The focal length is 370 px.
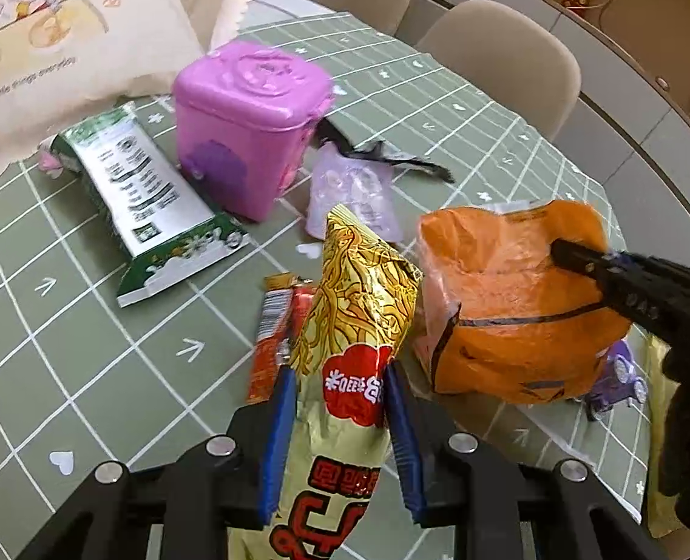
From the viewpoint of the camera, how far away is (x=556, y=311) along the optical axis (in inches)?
7.85

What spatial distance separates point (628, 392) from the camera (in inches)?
8.51

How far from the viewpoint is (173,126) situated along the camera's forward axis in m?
0.273

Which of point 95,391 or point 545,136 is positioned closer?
point 95,391

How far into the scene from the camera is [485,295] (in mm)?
208

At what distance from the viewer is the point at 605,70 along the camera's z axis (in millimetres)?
755

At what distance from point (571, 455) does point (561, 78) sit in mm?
820

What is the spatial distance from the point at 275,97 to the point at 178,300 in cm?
12.6

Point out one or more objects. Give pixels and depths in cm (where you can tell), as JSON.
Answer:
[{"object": "bag", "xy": [511, 287], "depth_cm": 21.1}, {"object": "pale purple wrapper", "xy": [353, 190], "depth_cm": 28.4}, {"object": "green-white packet", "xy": [147, 197], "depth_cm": 19.6}, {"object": "cream food cover", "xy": [13, 33]}, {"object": "pink lidded bin", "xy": [250, 123], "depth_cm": 17.6}, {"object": "gold noodle snack packet", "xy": [347, 384], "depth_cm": 10.7}]

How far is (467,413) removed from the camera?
0.217 metres

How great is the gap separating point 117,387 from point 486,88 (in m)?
0.924

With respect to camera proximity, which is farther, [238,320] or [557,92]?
[557,92]

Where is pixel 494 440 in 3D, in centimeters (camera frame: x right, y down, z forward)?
(9.7, 10.3, 21.2)

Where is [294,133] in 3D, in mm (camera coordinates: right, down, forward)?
(-27, -78, 187)

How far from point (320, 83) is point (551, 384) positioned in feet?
0.741

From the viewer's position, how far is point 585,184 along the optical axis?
0.459 meters

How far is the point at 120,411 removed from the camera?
0.159 meters

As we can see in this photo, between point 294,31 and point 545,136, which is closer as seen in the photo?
point 294,31
